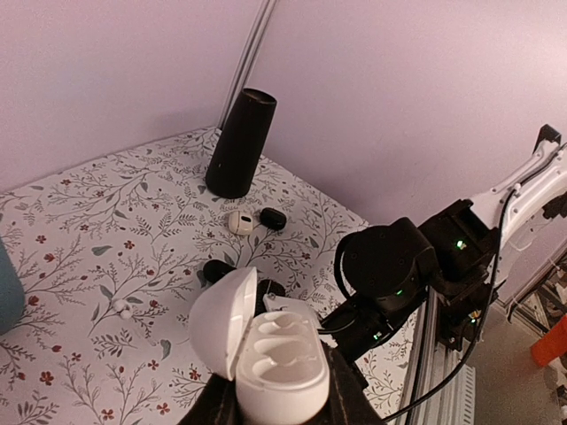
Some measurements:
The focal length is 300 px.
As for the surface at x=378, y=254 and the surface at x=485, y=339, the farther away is the surface at x=485, y=339.
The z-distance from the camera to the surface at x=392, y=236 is 22.3 centimetres.
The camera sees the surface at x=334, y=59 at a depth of 69.4 centimetres.
